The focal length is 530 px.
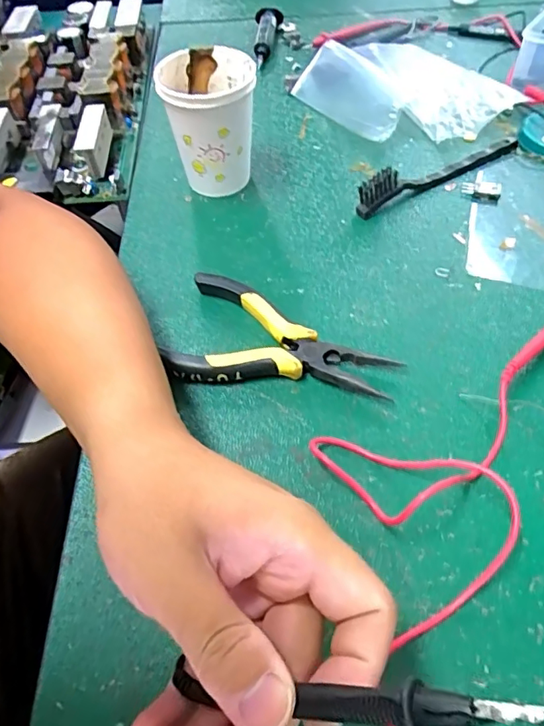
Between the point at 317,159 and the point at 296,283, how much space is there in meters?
0.154

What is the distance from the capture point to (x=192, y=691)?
0.189m

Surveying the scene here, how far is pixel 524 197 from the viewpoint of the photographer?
42.5 centimetres

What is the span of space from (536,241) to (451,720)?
13.95 inches

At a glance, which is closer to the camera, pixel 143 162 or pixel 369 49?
pixel 143 162

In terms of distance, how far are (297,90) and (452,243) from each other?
0.841ft

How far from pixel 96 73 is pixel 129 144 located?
9.3cm

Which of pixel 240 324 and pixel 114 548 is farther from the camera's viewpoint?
pixel 240 324

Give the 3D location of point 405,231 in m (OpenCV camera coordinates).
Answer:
(0.103, -0.101, 0.408)

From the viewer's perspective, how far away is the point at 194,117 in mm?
377

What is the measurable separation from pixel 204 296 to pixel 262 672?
0.260m

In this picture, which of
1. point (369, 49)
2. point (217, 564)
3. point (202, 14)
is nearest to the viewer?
point (217, 564)

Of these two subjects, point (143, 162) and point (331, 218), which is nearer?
point (331, 218)

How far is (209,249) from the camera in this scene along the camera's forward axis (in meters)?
0.405

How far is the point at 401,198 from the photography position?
16.61 inches

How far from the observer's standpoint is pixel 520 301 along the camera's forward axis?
14.27 inches

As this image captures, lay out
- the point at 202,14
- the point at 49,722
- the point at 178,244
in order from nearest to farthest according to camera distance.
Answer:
the point at 49,722, the point at 178,244, the point at 202,14

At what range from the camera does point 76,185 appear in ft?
1.426

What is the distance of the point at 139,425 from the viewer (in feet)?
0.721

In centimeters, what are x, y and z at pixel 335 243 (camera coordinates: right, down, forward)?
(4.9, -9.2, 40.7)

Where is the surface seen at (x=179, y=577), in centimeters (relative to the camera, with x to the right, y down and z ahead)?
(-3.1, 7.1, 17.5)

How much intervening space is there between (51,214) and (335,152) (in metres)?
0.256

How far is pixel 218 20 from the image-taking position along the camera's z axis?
0.643m
